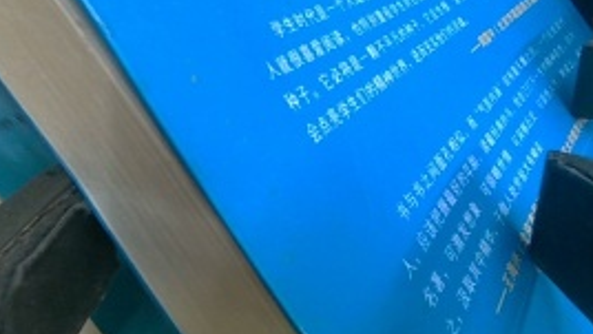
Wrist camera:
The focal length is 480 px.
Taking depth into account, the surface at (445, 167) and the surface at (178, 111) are 0.059 metres apart.
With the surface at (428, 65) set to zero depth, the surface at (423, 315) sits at -0.028 metres.
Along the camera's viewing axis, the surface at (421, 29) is 0.113 metres out.
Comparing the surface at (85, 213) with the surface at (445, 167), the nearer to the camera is the surface at (85, 213).
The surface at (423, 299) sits 0.083 metres from the camera.
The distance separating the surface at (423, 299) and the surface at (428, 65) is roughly 0.053 metres.
